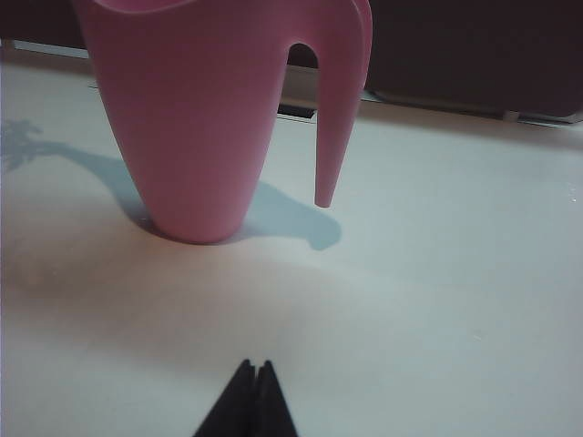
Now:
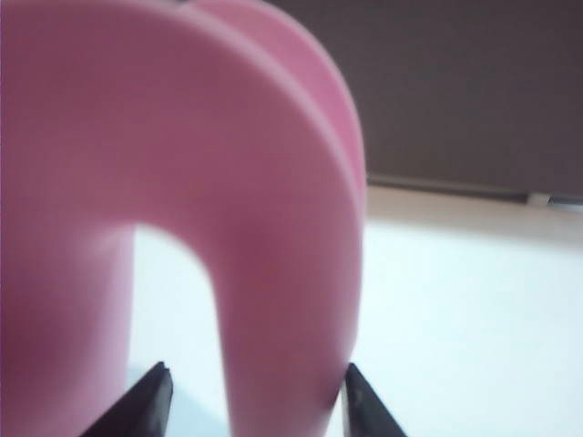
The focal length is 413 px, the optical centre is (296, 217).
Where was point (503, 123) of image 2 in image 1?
[483, 53]
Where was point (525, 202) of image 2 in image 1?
[501, 118]
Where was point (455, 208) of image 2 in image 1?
[445, 118]
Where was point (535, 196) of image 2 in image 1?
[508, 113]
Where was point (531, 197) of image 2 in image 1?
[505, 113]
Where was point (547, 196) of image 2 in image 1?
[516, 112]
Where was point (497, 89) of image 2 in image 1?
[480, 27]
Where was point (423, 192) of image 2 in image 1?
[423, 108]
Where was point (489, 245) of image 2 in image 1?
[462, 139]
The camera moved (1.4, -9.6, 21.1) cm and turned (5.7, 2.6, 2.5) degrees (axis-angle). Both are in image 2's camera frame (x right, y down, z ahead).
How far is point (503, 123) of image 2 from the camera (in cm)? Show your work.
In image 1: (483, 53)
Lens distortion: small
Without the rotation = (483, 53) rotated by (-5.7, -2.6, -2.5) degrees = (449, 94)
Shift in x = 449 − 503 = -54 px
Pixels from centre = 449 − 296 = 153 px
Depth = (focal length × move right − pixels from centre × move ahead) ÷ shift = (413 × 1.4 − 153 × 21.1) ÷ (-54) = (578.2 − 3228.3) ÷ (-54) = -2650.1 ÷ (-54) = 49.1 cm
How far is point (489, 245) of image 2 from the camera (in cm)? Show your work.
In image 1: (462, 139)
Lens distortion: small
Without the rotation = (462, 139) rotated by (-5.7, -2.6, -2.5) degrees = (436, 175)
Shift in y = 175 − 245 = -70 px
Pixels from centre = 175 − 217 = -42 px
Depth = (focal length × move down − pixels from centre × move ahead) ÷ shift = (413 × (-9.6) − (-42) × 21.1) ÷ (-70) = (-3964.8 − (-886.2)) ÷ (-70) = -3078.6 ÷ (-70) = 44.0 cm
